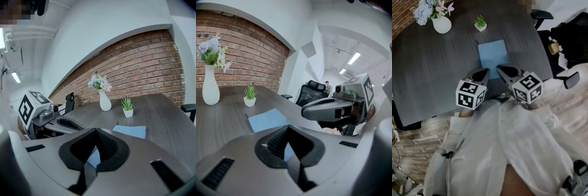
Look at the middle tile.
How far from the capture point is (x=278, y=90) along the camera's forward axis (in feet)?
3.494

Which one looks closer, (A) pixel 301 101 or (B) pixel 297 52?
(B) pixel 297 52

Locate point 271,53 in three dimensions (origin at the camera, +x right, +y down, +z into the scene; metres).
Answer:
(-0.286, -0.595, 0.615)

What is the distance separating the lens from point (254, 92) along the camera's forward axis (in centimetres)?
46.3

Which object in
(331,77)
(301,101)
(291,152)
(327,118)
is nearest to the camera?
(327,118)

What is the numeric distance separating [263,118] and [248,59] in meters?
0.627

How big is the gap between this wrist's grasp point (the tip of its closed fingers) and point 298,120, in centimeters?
24.2

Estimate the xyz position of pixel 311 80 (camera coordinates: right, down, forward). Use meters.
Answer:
(0.362, -0.350, 1.160)

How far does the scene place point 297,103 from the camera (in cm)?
110.8

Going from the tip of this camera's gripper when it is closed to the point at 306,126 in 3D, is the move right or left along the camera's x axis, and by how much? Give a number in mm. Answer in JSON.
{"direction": "right", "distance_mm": 77}

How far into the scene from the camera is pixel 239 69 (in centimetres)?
39.3

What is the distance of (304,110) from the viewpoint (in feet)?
0.373

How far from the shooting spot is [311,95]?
1.098 metres

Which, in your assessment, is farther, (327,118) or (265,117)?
(265,117)

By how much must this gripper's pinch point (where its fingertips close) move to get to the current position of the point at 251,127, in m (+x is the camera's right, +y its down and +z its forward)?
(-0.151, 0.059, 0.060)

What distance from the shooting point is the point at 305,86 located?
1.169 metres

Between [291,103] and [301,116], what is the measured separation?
0.182m

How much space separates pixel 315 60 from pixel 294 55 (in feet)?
4.244

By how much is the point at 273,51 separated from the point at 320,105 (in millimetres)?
890

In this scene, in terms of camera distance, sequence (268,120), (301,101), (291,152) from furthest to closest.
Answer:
(301,101) → (268,120) → (291,152)

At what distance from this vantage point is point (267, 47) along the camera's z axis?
20.91 inches

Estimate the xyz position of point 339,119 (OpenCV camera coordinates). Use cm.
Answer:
(8.9, 4.1, 9.5)

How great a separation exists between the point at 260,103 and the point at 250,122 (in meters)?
0.185

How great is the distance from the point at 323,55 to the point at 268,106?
3876 mm

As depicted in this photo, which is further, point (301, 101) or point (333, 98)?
point (301, 101)

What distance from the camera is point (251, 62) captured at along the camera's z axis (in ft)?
1.528

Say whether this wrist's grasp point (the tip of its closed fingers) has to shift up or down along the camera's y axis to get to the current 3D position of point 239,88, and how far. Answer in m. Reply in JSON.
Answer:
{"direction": "up", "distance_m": 0.152}
